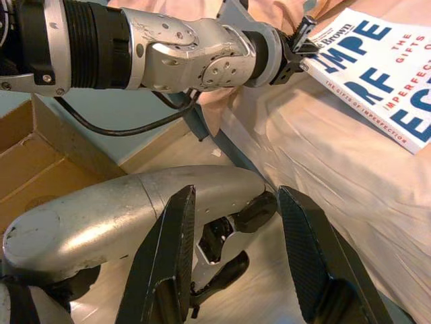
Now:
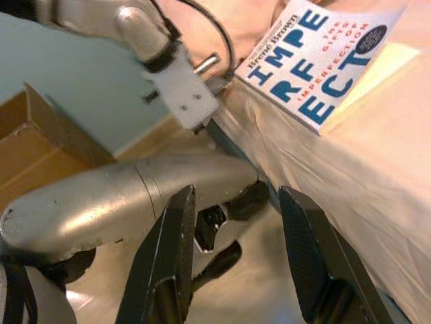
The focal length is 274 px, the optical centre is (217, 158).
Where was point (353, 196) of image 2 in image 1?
[372, 212]
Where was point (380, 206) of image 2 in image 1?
[402, 224]
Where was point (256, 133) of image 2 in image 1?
[265, 144]
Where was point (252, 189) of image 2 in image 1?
[260, 200]
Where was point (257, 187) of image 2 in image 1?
[265, 198]
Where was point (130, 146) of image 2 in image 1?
[135, 154]
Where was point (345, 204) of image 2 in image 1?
[363, 220]
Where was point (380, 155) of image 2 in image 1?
[401, 170]
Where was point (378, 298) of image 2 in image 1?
on the gripper
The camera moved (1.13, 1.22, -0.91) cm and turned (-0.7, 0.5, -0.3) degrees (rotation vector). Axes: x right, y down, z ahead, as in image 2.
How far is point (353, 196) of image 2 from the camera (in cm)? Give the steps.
Same point in image 1: (372, 212)
Lens distortion: small
Without the rotation = (372, 212) rotated by (0.7, -0.5, 0.3) degrees = (368, 209)
Disparity in x = 368 - 353 = 15 px
Pixels from centre = 368 - 217 = 151 px
Depth = (focal length * move right - pixels from centre * move ahead) / disparity = (274 * 1.13 - 151 * (-0.91)) / 15 = (309.62 - (-137.41)) / 15 = 447.03 / 15 = 29.8 cm
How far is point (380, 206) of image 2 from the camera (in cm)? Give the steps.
Same point in image 1: (402, 224)
Lens distortion: small
Without the rotation = (402, 224) rotated by (0.7, -0.5, 0.3) degrees = (398, 221)
Disparity in x = 398 - 380 = 18 px
Pixels from centre = 398 - 217 = 181 px
Depth = (focal length * move right - pixels from centre * move ahead) / disparity = (274 * 1.13 - 181 * (-0.91)) / 18 = (309.62 - (-164.71)) / 18 = 474.33 / 18 = 26.4 cm
